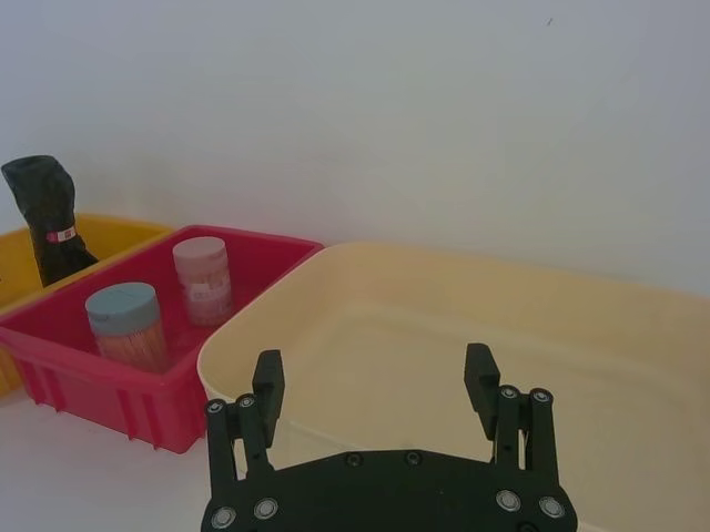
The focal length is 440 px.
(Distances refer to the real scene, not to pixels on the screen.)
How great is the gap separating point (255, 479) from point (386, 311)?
359 millimetres

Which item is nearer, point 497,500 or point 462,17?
point 497,500

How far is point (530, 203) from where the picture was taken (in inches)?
15.57

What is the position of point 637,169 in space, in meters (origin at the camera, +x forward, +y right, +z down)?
(0.353, 0.229, -0.079)

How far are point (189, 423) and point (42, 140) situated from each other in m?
0.448

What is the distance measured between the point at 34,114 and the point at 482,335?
57.6cm

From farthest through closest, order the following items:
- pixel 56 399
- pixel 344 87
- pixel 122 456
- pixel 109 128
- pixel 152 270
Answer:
pixel 109 128 → pixel 152 270 → pixel 344 87 → pixel 56 399 → pixel 122 456

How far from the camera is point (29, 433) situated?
0.322 meters

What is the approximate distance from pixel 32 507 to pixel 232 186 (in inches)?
13.27

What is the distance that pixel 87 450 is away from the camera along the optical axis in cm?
31.0

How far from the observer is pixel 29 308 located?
0.345 m

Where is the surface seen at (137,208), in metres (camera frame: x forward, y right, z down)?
(0.546, -0.276, -0.072)

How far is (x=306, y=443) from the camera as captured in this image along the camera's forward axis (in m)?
0.213

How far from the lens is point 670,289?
34.8cm

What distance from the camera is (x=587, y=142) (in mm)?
357

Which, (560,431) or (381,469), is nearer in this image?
(381,469)

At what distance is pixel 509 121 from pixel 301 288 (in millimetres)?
233

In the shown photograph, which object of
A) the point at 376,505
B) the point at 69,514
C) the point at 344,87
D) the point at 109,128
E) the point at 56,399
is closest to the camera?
the point at 376,505

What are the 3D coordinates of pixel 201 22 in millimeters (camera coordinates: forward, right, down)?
(424, -153, -239)

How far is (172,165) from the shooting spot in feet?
1.653

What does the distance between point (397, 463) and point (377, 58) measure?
0.363 m

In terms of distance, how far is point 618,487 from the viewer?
27.1 cm
